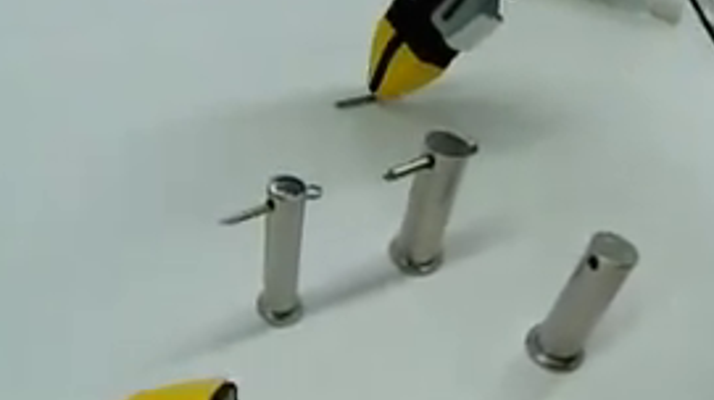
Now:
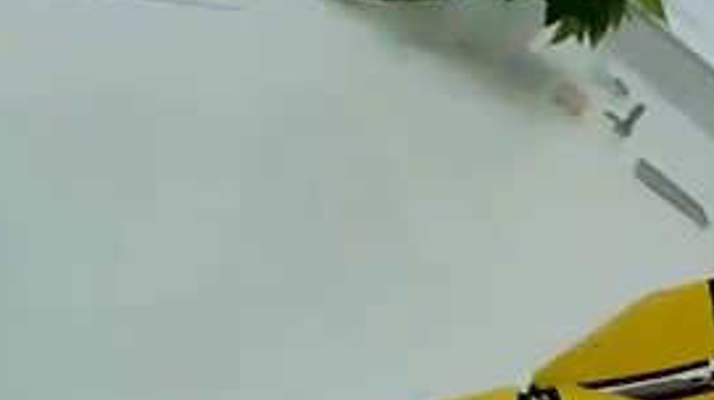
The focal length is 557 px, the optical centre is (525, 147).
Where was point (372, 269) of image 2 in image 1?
[515, 112]
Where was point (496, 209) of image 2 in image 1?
[609, 80]
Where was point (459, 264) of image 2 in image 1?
[584, 110]
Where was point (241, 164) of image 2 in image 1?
hidden
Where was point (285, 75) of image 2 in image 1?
hidden
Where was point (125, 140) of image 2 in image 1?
[308, 51]
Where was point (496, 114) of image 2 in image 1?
[599, 23]
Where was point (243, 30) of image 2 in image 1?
out of view
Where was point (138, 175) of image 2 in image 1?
[324, 68]
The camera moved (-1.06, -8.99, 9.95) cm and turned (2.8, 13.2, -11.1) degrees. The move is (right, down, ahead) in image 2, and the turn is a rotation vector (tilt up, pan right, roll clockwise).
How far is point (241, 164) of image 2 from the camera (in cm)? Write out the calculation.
Match in image 1: hidden, so can't triangulate
Estimated depth ≈ 30.8 cm
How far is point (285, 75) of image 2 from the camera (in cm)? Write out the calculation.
Match in image 1: hidden, so can't triangulate
Estimated depth ≈ 42.4 cm
